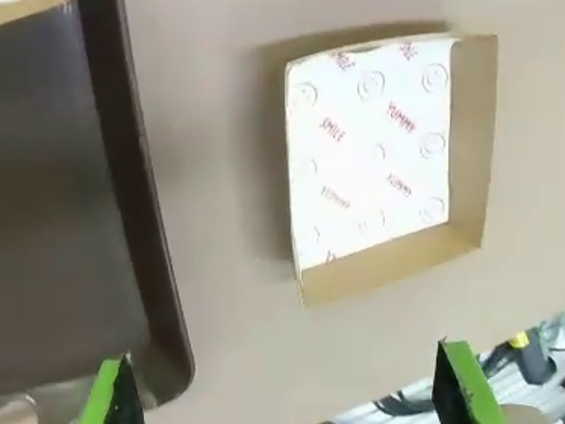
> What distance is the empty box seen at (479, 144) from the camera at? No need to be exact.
~32 cm
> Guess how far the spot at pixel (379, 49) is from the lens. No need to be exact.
~28 cm
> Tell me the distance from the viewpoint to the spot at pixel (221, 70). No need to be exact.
~26 cm
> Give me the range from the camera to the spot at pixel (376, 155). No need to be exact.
~32 cm
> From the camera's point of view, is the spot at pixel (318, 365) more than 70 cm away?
no
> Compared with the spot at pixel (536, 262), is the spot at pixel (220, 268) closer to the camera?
yes
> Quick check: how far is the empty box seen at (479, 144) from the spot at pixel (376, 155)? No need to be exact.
~7 cm
